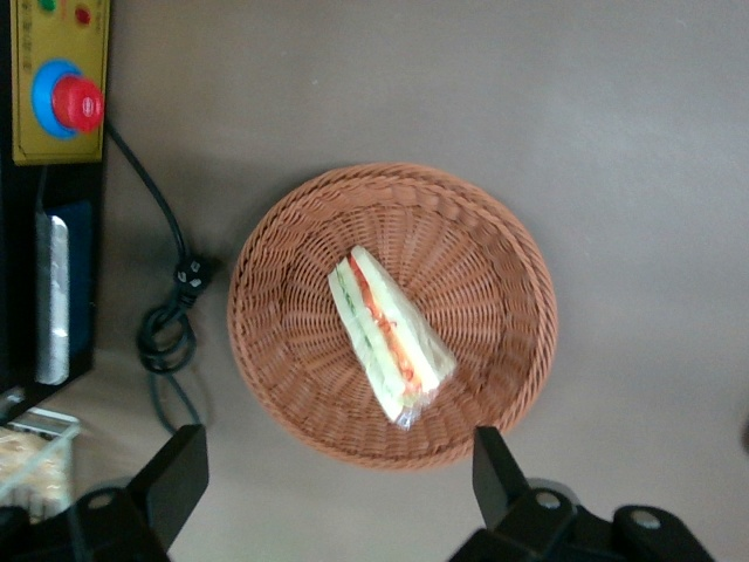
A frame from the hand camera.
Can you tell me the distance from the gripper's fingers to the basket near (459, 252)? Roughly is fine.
29cm.
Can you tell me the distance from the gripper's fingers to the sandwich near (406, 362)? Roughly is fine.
20cm.
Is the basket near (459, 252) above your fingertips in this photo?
Yes.
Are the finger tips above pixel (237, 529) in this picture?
Yes.
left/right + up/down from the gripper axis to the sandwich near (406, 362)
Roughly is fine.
4cm right, 4cm down.
